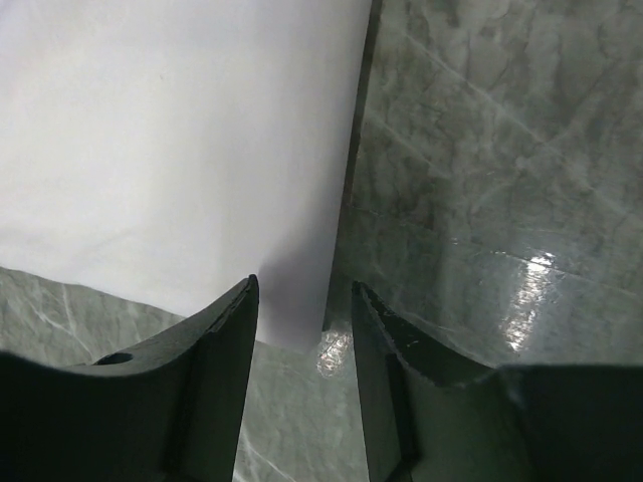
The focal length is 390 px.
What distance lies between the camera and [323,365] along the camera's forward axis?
171 millimetres

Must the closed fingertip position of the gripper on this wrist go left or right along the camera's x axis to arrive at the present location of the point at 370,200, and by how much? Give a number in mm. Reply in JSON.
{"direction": "right", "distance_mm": 25}

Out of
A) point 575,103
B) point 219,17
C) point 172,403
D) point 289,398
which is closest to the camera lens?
point 172,403

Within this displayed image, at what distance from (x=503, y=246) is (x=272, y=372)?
11.2cm

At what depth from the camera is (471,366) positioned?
0.246 ft

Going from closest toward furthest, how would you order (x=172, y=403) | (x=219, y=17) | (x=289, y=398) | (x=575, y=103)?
(x=172, y=403) < (x=575, y=103) < (x=219, y=17) < (x=289, y=398)

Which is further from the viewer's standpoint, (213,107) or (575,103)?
(213,107)

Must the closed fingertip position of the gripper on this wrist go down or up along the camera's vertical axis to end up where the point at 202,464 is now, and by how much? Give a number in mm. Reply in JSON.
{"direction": "down", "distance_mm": 30}

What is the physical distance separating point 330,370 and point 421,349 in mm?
94

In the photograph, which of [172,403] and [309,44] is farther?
[309,44]

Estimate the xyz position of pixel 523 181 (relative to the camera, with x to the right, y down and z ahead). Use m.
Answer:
(0.071, -0.022, 0.137)

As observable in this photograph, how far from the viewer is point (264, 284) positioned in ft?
0.549

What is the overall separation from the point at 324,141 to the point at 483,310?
89 mm

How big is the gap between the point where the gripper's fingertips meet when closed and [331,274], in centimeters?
1.8

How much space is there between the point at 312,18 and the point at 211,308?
115 millimetres

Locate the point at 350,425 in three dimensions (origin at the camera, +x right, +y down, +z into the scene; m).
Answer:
(0.013, 0.080, 0.171)

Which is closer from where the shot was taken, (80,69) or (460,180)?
(460,180)

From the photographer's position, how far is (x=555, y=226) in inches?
5.35

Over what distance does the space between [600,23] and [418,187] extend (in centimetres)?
7.5

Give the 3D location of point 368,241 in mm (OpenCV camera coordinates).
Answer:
(19, -1, 156)

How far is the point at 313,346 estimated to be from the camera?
0.559ft

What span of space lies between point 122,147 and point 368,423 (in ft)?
0.484

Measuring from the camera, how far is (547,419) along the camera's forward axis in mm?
31

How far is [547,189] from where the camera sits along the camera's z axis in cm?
13.5

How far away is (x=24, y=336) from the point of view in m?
0.226

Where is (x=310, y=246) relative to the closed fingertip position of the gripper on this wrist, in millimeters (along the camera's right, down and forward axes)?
(2, -16, 11)

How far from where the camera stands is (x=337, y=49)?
0.149 meters
